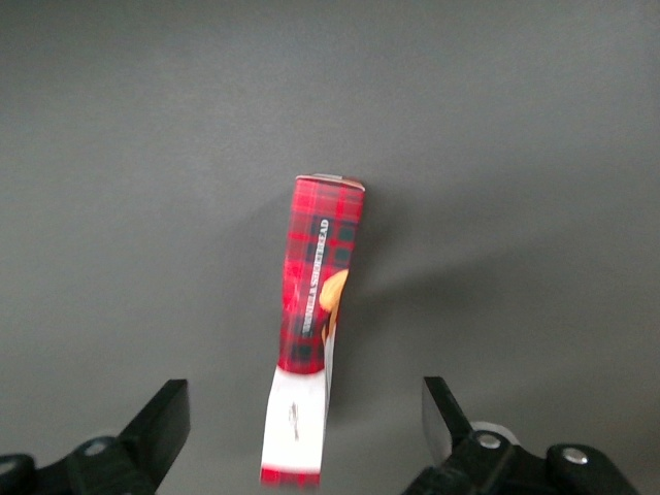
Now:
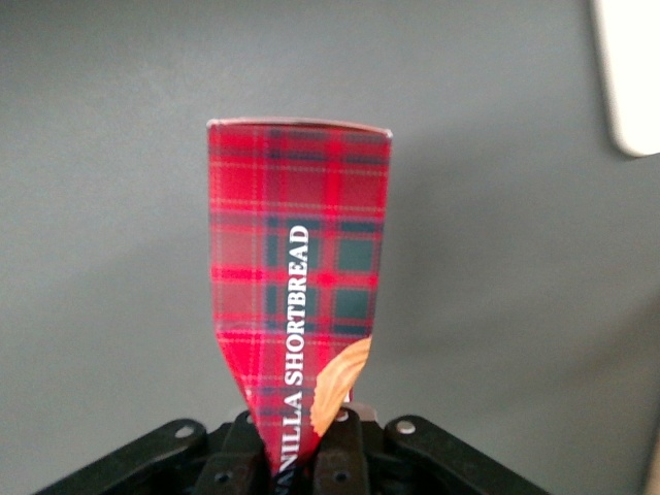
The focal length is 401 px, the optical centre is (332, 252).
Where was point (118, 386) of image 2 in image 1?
[104, 418]
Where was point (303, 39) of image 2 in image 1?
[337, 28]
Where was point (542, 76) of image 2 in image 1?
[619, 75]
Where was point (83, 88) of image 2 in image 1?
[90, 77]
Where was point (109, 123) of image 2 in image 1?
[116, 116]
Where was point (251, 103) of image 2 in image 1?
[273, 98]
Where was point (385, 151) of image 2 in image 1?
moved
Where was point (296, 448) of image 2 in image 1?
moved
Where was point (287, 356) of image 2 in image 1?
moved
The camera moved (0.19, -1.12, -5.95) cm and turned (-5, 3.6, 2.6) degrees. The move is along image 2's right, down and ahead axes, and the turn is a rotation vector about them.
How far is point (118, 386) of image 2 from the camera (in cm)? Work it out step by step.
In image 1: (104, 418)
Lens distortion: small
Without the rotation = (104, 418) rotated by (5, -3.6, -2.6) degrees = (85, 394)
Shift in x = 85 - 118 = -33 px
Pixels from centre = 85 - 332 = -247 px
Depth = (focal length * move right - pixels from centre * move ahead) / shift = (401 * 0.19 - (-247) * (-5.95)) / (-33) = (76.19 - 1469.65) / (-33) = -1393.46 / (-33) = 42.2 cm
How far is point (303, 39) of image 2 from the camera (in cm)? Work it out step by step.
In image 1: (337, 28)
Lens distortion: small
Without the rotation = (337, 28) rotated by (5, -3.6, -2.6) degrees = (300, -20)
Shift in y = -20 - 39 = -59 px
Pixels from centre = -20 - 252 = -272 px
Depth = (focal length * move down - pixels from centre * move ahead) / shift = (401 * (-1.12) - (-272) * (-5.95)) / (-59) = (-449.12 - 1618.4) / (-59) = -2067.52 / (-59) = 35.0 cm
